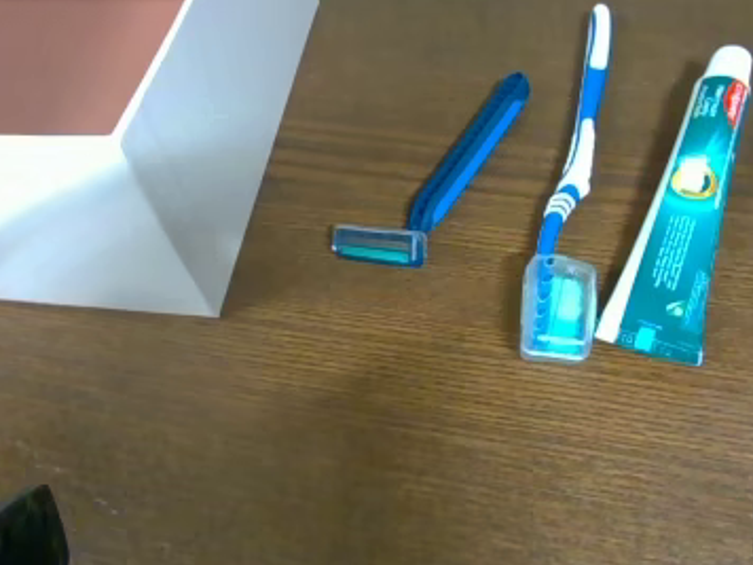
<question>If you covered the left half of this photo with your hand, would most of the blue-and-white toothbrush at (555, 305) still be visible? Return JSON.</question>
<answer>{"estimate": "yes"}</answer>
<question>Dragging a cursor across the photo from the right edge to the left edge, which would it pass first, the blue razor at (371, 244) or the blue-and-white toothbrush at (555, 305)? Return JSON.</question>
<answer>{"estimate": "the blue-and-white toothbrush"}</answer>
